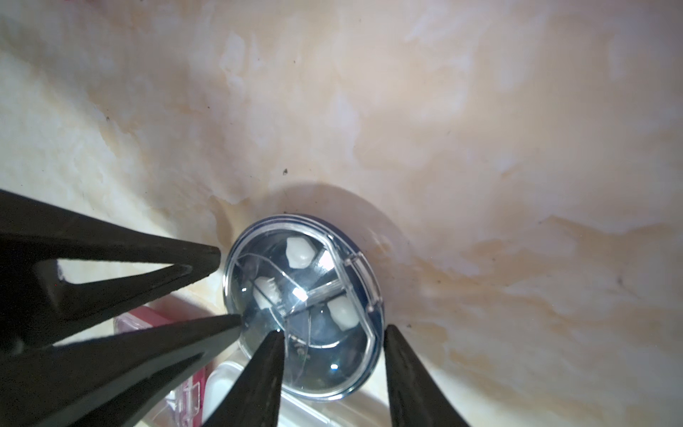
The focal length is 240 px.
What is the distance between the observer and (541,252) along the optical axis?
8.3 cm

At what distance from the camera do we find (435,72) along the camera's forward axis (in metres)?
0.088

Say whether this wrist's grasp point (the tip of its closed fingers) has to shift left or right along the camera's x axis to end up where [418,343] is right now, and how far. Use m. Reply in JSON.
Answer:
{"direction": "right", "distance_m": 0.035}

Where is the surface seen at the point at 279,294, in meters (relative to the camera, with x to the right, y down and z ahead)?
(-0.025, 0.037, 0.109)

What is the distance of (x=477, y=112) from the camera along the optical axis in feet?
0.278

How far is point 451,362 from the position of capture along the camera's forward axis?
3.85 inches

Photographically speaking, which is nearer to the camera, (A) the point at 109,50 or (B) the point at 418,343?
(B) the point at 418,343

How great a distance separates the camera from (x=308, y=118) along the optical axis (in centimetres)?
10.8

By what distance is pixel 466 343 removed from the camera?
0.095 metres

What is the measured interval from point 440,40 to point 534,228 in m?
0.070

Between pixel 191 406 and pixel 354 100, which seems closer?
pixel 354 100

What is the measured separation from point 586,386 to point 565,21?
0.113 metres

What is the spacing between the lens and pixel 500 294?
0.089 m

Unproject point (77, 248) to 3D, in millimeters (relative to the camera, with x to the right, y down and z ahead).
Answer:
(-94, 14, 87)

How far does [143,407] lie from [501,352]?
0.435ft

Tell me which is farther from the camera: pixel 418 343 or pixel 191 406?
pixel 191 406

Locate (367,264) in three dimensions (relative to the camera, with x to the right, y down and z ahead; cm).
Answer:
(1.4, 2.2, 10.0)

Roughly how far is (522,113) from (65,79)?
279 millimetres

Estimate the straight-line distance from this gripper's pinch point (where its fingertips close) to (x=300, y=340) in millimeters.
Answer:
21

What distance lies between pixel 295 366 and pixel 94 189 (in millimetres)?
189

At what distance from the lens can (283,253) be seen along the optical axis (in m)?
0.107

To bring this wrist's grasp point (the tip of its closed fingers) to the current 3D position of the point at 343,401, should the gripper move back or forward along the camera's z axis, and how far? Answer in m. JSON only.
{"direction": "forward", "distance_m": 0.019}

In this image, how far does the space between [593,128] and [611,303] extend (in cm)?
5.3

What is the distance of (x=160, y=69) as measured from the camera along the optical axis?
0.137 metres

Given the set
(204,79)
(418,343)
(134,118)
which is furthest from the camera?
(134,118)

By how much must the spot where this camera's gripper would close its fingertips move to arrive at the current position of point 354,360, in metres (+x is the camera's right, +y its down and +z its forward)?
(0.007, 0.007, 0.002)

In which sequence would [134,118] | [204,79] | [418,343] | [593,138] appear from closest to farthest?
[593,138], [418,343], [204,79], [134,118]
